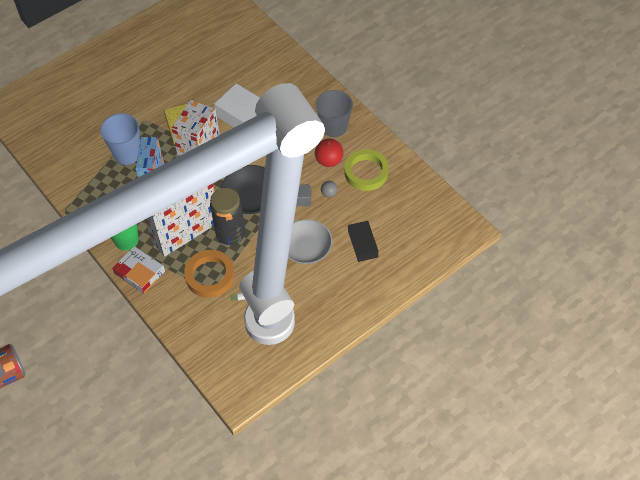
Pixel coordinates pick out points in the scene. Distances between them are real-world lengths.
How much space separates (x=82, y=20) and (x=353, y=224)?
6.584 ft

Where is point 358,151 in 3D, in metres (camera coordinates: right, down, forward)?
(0.092, -0.212, 2.372)

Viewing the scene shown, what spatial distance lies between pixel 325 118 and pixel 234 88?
0.26m

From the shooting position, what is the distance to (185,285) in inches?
87.03

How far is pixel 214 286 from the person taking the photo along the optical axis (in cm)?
218.0

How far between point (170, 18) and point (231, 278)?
843 millimetres

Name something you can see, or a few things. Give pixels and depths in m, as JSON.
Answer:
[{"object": "box", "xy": [138, 269], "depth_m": 2.202}]

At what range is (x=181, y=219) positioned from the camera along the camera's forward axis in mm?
2187

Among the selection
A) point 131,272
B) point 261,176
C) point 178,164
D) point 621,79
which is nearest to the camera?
point 178,164

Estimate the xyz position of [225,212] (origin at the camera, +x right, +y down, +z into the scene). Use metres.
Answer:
(-0.205, -0.060, 2.149)

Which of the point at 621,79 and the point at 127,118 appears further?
the point at 621,79

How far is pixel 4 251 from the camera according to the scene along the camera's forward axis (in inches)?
59.58

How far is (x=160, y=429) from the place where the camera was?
9.577 ft

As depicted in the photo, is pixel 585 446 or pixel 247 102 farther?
pixel 585 446

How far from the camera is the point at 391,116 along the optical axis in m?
3.53

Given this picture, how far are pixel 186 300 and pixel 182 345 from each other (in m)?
0.11

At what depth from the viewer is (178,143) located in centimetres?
228.1

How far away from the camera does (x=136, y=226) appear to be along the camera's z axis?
7.272ft
